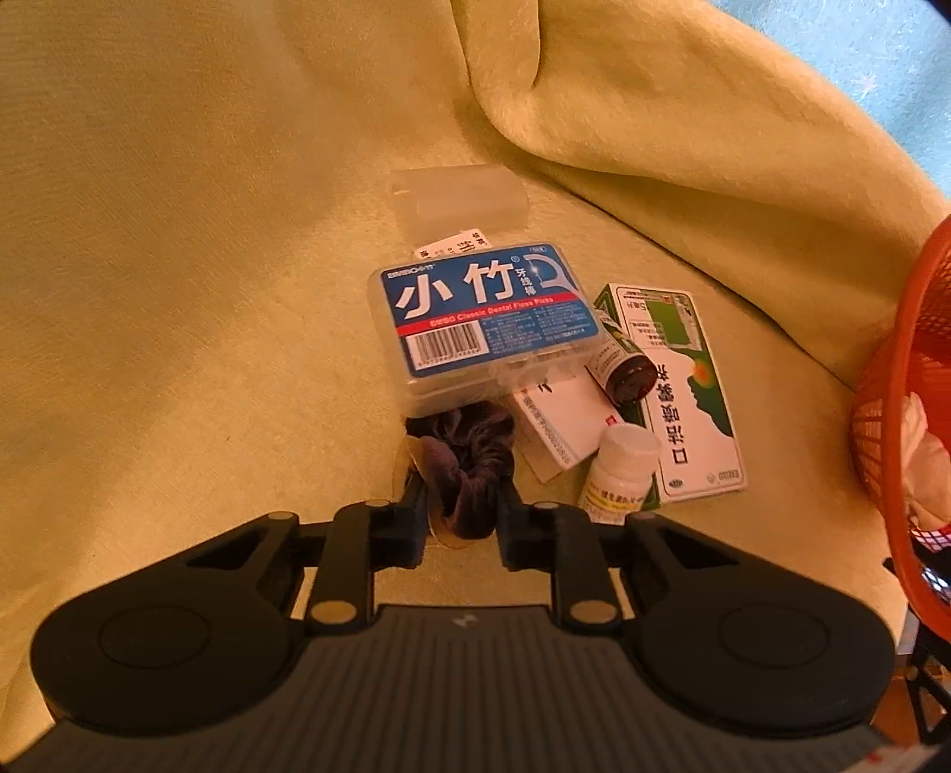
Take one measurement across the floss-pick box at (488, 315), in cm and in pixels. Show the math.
Real size ~ 5.5 cm
Edges: (470, 252), (511, 393)
Size in the image = sqrt((511 - 470)**2 + (393 - 252)**2) = 147 px
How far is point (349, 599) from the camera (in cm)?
6.6
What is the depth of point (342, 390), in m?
0.20
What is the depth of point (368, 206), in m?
0.24
